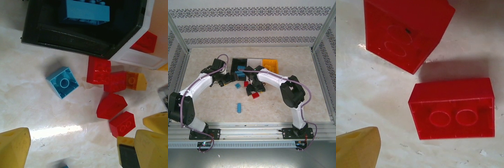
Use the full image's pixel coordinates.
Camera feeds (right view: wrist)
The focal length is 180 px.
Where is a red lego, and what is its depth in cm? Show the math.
Location: (453, 109)
Edge pixels: (410, 110), (494, 107)
Span in pixels = sqrt((494 - 410)^2 + (110 - 107)^2) = 84 px
Real span: about 4.8 cm
Depth = focal length * real span / span in pixels = 180 * 4.8 / 84 = 10.3 cm
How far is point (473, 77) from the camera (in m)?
0.117
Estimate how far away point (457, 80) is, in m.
0.115
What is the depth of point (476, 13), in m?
0.097
